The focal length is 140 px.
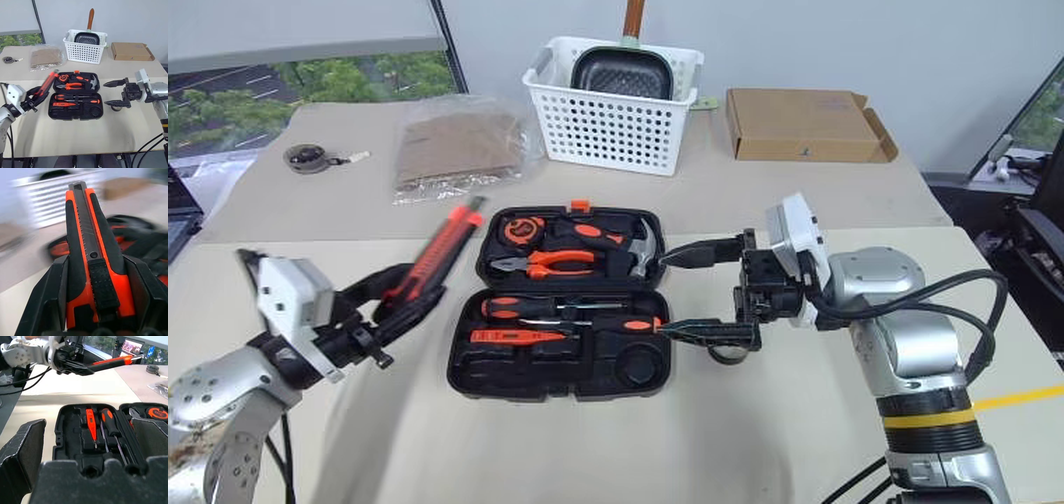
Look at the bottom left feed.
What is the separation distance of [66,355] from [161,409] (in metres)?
0.263

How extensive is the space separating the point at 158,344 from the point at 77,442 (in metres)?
1.134

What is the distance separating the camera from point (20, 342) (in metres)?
0.295

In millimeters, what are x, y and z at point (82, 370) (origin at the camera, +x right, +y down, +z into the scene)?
(-3, -109, 302)

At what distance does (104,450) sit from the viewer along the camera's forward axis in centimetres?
25.2

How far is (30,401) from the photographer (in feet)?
1.315

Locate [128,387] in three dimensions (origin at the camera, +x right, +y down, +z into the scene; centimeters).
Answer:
(16.2, -11.9, 51.0)

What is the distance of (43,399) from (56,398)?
0.123ft

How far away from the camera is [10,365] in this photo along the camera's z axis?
0.318 metres

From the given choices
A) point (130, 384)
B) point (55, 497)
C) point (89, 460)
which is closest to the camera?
point (55, 497)

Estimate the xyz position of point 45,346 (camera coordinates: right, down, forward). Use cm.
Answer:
(-8.3, -16.1, 29.7)

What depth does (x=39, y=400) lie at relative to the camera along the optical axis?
40.6 centimetres

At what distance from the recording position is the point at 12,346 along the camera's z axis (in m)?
0.292

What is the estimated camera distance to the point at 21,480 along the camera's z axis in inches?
2.41

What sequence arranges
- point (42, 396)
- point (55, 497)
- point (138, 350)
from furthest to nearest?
1. point (138, 350)
2. point (42, 396)
3. point (55, 497)

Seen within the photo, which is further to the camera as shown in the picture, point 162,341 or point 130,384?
point 162,341

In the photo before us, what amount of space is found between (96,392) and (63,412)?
0.582 ft

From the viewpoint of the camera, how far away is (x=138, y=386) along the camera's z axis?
1.707ft

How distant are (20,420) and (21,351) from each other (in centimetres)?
15.8

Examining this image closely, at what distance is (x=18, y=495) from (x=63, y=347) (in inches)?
11.95

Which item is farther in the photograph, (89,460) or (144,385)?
(144,385)

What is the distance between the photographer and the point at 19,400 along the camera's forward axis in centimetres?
40.6
